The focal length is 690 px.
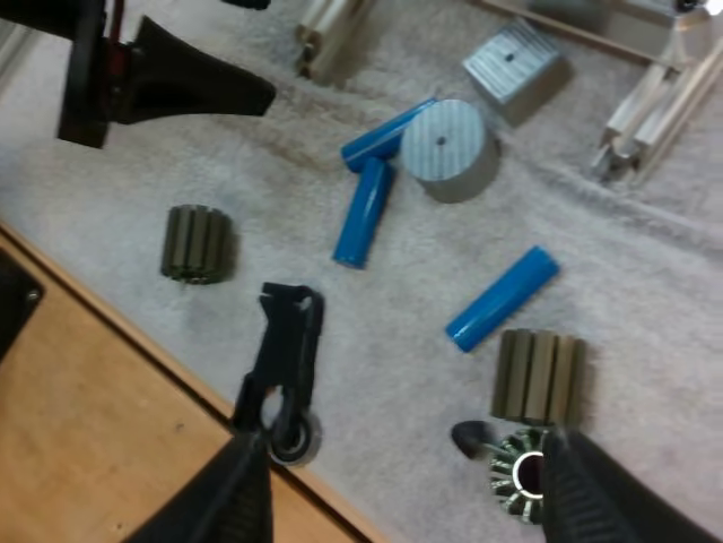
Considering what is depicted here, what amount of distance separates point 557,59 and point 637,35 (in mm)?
42

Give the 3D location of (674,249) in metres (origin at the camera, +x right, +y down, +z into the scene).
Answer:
(0.146, -0.016, 0.333)

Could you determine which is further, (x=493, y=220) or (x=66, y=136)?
(x=493, y=220)

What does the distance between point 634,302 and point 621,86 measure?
0.395 feet

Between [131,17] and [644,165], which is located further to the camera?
[131,17]

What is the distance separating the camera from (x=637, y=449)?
0.313 metres

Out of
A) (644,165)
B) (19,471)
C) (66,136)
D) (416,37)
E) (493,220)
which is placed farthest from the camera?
(19,471)

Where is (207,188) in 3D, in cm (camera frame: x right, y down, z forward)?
(-11.3, -6.5, 47.9)

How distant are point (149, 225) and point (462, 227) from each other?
0.770 feet

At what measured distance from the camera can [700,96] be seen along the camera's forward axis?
1.142 ft

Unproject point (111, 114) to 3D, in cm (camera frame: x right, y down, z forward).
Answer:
(-11.3, -7.3, 30.2)

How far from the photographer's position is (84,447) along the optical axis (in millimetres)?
455

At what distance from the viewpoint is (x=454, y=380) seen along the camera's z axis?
36.0cm

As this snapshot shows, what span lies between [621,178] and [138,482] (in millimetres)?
331

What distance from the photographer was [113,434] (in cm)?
44.8

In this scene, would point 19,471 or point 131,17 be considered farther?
point 131,17

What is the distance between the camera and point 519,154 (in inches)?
15.11

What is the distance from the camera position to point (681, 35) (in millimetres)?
314

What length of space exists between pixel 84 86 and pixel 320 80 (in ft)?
0.674

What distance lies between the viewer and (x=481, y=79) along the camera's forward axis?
0.375 m

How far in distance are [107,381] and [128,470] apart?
0.064 m

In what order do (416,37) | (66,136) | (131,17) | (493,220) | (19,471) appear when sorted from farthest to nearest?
(131,17) > (19,471) > (416,37) > (493,220) > (66,136)

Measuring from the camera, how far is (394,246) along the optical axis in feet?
1.314
